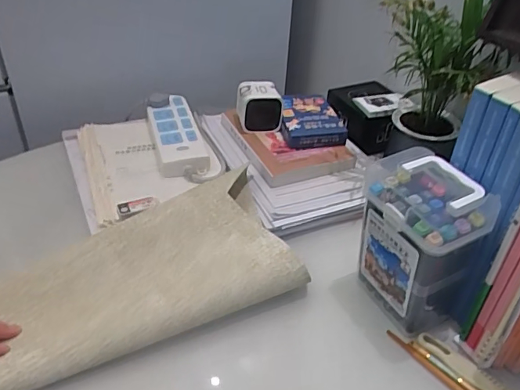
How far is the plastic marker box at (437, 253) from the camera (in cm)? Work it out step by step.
Edge pixels: (414, 147), (414, 336)
Physical size: about 20.9 cm
Size in pixels = 336 - 147 = 189 px
Focal length: about 480 px
Distance = focal length * physical size / size in pixels = 480 * 20.9 / 189 = 53.1 cm
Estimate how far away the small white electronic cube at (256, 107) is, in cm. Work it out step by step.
Edge pixels: (259, 80), (259, 132)
Physical size: about 8.4 cm
Size in pixels = 132 - 80 = 52 px
Distance = focal length * physical size / size in pixels = 480 * 8.4 / 52 = 77.5 cm
